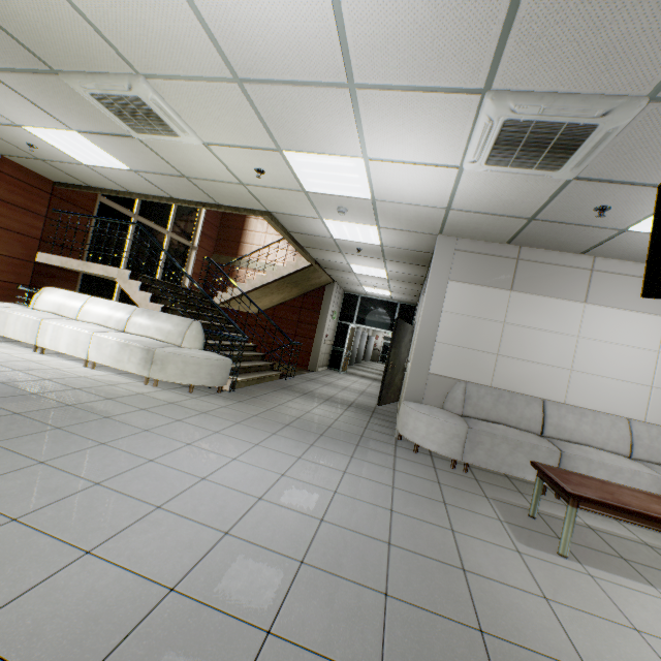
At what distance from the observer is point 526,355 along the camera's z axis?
4934 mm

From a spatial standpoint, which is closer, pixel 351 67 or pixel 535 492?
pixel 351 67

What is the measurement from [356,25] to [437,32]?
0.50 meters

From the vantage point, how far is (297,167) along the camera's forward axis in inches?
162

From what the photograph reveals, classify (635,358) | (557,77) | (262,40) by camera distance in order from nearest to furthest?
(557,77) → (262,40) → (635,358)

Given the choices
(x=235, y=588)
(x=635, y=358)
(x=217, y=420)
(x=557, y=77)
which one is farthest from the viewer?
(x=635, y=358)

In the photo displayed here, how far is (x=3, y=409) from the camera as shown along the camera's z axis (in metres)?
3.11

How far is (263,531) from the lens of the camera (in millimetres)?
2150

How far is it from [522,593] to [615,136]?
3306mm

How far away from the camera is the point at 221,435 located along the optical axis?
145 inches

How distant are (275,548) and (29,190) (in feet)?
27.7

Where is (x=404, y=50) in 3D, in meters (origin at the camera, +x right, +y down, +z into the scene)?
(0.49, -1.86, 2.19)

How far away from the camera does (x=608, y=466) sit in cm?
387

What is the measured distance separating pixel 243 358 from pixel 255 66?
226 inches

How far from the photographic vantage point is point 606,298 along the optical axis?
4.76 m

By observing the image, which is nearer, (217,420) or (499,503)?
(499,503)

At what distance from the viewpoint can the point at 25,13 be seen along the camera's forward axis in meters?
2.60

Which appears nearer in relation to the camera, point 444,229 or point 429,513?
point 429,513

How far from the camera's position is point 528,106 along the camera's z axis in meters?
2.37

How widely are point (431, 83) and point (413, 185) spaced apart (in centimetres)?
153

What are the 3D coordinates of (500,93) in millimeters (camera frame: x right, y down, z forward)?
(1211, -1689, 2355)

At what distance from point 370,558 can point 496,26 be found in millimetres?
3301

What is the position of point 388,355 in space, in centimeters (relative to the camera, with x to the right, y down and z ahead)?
(133, 58, 754)
